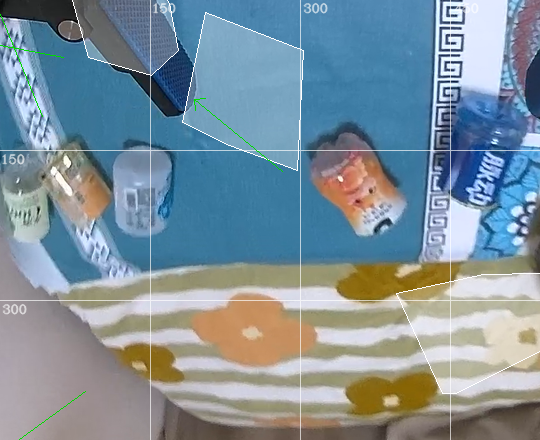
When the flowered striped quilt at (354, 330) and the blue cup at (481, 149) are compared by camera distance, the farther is the flowered striped quilt.
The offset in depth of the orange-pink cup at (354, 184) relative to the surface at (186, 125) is -2.1 inches.
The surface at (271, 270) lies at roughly 29.9 inches from the camera.
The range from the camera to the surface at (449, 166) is 12.2 inches.
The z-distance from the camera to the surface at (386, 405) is 40.0 inches.
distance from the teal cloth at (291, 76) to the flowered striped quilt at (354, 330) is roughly 25.9 inches
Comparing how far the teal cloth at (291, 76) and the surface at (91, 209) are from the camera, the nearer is the teal cloth at (291, 76).
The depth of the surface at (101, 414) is 43.4 inches.
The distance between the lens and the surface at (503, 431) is 40.9 inches.
